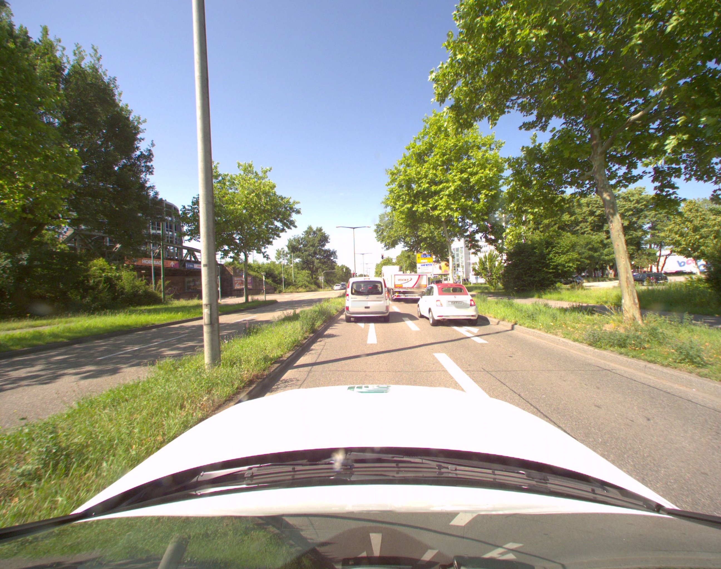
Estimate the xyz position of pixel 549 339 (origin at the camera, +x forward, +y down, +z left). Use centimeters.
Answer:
(675, 141, -460)

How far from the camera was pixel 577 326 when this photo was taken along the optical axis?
23.5ft

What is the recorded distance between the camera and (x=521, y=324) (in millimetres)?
8316

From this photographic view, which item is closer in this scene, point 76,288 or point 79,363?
point 79,363

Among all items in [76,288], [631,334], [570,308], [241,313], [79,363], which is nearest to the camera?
[631,334]

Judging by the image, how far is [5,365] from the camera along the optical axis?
6261mm

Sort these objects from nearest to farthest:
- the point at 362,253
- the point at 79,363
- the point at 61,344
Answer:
1. the point at 79,363
2. the point at 61,344
3. the point at 362,253

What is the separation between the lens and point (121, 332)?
10334 mm

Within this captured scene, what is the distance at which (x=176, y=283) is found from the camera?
50163 millimetres

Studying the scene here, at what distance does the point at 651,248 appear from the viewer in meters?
62.1

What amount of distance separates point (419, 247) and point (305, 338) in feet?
106

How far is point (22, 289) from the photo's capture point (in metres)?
17.1

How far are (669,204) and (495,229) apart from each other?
12.5 meters

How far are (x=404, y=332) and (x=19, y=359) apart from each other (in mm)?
10046

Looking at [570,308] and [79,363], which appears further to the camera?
[570,308]

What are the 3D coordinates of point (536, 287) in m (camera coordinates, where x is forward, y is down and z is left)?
(22.76, 0.38, -14.47)

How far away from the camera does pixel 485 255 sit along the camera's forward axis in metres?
32.1

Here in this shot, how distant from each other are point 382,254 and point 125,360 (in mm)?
36453

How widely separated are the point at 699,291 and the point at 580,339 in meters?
11.0

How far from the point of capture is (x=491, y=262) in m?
32.2

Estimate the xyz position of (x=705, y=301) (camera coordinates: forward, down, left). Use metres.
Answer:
(11.05, 0.73, -13.92)

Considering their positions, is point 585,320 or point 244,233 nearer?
point 585,320

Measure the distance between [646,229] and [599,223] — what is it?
29.0 ft
